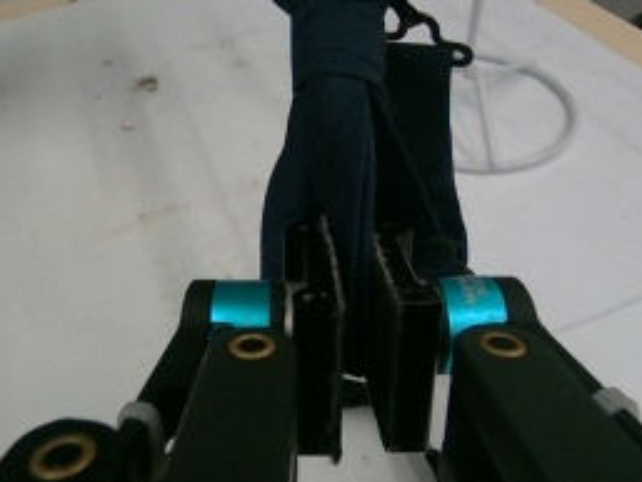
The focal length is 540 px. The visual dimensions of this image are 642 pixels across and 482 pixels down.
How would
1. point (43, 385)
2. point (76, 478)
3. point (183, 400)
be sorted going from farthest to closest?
1. point (43, 385)
2. point (183, 400)
3. point (76, 478)

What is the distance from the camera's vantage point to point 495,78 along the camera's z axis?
400 millimetres

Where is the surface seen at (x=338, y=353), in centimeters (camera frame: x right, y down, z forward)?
(0.2, 1.7, 8.2)

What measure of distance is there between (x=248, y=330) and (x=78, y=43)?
46.5cm

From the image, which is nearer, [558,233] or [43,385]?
[43,385]

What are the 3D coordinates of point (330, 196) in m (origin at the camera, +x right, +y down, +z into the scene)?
(0.002, -0.008, 0.095)

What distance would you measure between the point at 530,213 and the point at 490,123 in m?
0.066

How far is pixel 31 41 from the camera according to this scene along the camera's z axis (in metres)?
0.460

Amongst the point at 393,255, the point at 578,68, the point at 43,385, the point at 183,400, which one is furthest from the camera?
the point at 578,68

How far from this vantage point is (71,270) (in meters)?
0.284

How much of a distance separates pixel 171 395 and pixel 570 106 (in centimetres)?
36.8

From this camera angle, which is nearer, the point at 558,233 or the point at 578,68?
the point at 558,233

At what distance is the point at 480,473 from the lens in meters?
0.068

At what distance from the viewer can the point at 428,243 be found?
11.3 centimetres

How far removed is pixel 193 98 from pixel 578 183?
26.1 centimetres

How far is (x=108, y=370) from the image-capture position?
0.244 metres

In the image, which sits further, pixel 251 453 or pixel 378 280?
pixel 378 280

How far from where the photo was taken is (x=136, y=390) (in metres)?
0.237

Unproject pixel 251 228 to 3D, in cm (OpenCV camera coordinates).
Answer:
(-4.0, -0.7, 30.3)

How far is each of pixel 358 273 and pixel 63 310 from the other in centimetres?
22.2

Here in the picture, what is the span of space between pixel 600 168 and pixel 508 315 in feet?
0.958

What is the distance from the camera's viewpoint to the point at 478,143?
1.154 ft

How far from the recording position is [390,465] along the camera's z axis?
21.6 centimetres
